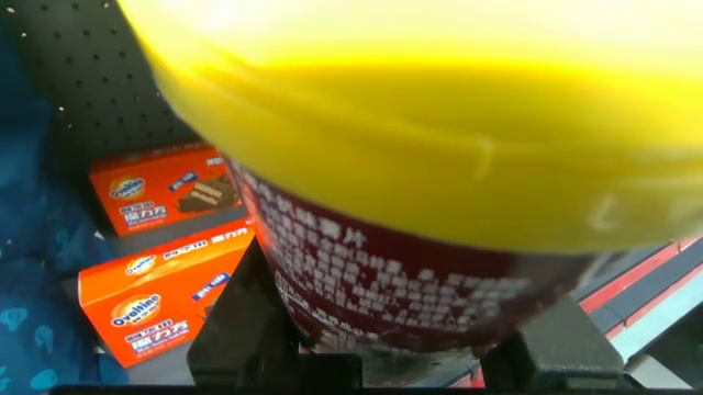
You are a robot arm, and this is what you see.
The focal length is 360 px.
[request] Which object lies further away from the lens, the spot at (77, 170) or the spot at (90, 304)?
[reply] The spot at (77, 170)
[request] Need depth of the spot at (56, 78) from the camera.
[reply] 36.6 cm
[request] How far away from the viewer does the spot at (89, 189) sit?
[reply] 43.4 cm
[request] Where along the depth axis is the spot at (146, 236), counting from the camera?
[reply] 46.5 cm
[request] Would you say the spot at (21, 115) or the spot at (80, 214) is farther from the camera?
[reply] The spot at (80, 214)
